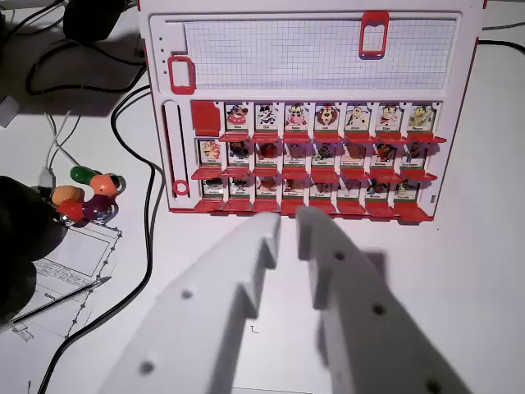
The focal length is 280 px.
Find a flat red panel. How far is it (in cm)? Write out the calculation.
Pixel: (205, 117)
Opposite edges: (205, 101), (205, 135)
Size in pixels = 135 − 101 = 34 px
Real size ≈ 3.5 cm
Depth = focal length × real size / size in pixels = 280 × 3.5 / 34 = 28.8 cm
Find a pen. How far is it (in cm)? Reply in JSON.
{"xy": [62, 300], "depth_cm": 31.2}
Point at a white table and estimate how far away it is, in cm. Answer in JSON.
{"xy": [485, 271], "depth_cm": 30.3}
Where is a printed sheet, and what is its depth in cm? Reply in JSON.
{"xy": [74, 263], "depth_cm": 32.8}
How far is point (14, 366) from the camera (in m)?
0.288
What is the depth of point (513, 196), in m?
0.335
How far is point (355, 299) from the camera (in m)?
0.065
